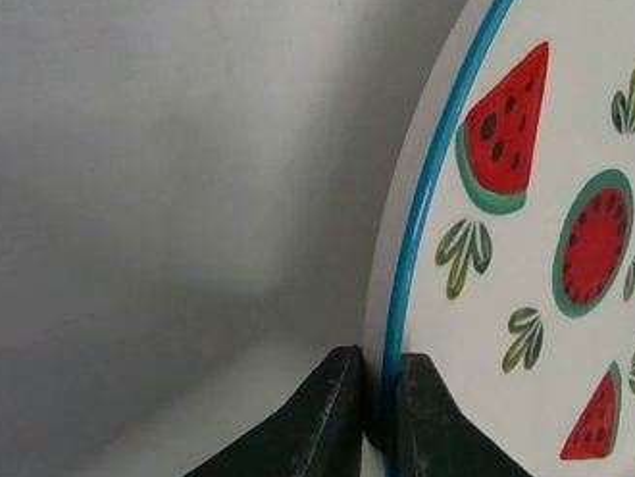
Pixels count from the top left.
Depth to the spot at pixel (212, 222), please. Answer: around 14.0 centimetres
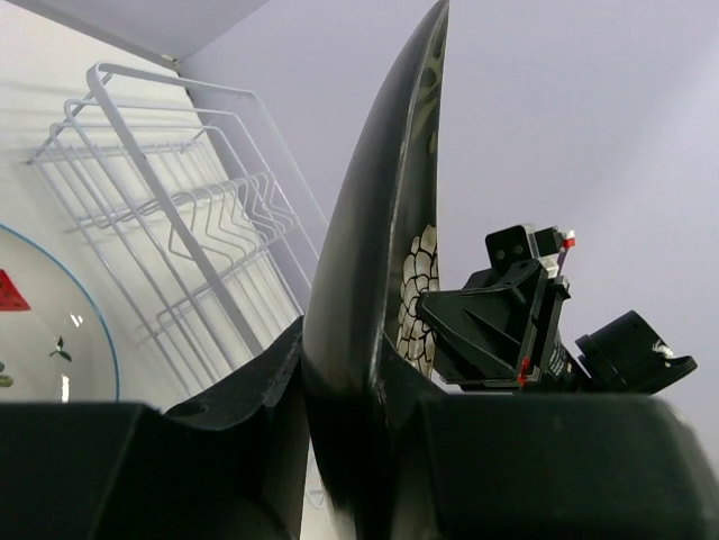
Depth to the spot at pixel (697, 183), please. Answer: around 56.6 centimetres
